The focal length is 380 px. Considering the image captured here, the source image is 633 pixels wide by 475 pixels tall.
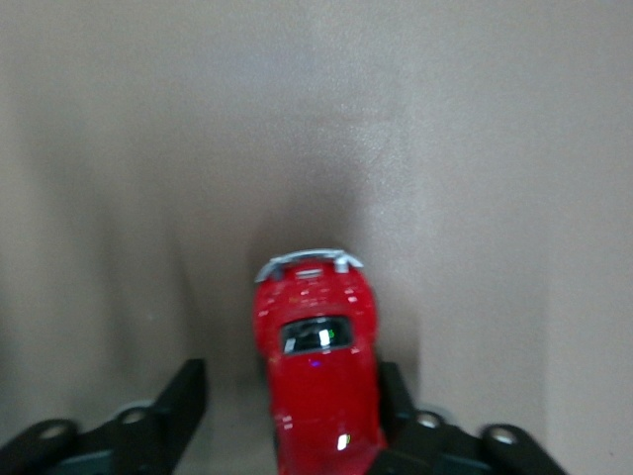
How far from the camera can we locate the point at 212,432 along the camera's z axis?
0.165 metres

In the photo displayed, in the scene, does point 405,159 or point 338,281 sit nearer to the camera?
point 338,281

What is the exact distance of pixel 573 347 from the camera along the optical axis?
6.62 inches

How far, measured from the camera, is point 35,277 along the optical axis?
151mm

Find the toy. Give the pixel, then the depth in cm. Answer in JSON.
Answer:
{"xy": [317, 376], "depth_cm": 12.5}

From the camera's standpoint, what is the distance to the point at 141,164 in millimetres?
147

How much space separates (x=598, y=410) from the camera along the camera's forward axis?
0.173 m

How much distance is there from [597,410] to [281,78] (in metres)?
0.201

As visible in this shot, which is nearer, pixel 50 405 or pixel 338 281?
pixel 338 281

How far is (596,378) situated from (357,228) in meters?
0.130

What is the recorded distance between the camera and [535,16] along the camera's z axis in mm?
146

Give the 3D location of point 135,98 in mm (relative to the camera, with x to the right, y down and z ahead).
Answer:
(-69, -53, 143)

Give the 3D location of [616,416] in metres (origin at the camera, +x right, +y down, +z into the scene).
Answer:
(0.137, 0.081, 0.174)

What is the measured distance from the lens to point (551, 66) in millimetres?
150

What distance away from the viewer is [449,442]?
10.5cm

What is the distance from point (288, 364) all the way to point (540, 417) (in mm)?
127

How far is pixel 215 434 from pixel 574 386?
0.161 m
